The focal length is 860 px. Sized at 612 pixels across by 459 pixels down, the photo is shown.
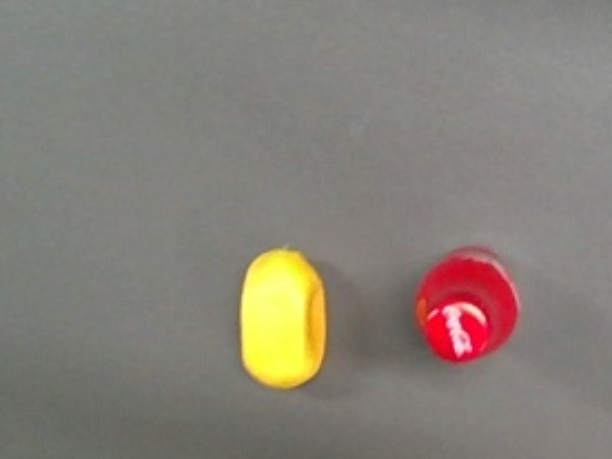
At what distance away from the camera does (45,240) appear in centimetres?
56.3

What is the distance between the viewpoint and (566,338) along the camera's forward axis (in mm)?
495

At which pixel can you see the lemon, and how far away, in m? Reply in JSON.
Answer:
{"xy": [282, 320], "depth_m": 0.486}

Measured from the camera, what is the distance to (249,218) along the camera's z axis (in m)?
0.54

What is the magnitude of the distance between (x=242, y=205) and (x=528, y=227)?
0.566ft

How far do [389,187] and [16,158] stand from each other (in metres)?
0.23

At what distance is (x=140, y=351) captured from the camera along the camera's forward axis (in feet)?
1.81

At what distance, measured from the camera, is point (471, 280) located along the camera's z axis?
0.37 meters

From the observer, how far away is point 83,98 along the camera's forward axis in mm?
556

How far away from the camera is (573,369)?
0.49m

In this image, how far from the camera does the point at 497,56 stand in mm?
501

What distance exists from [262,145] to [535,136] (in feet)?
0.53

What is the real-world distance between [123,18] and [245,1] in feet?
0.24

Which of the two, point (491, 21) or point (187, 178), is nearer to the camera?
point (491, 21)

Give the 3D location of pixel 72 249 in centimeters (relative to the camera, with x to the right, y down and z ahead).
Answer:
(-14.0, 1.4, 56.0)

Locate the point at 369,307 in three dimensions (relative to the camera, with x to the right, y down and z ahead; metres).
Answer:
(0.039, 0.047, 0.521)

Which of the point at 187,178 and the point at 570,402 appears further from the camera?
the point at 187,178
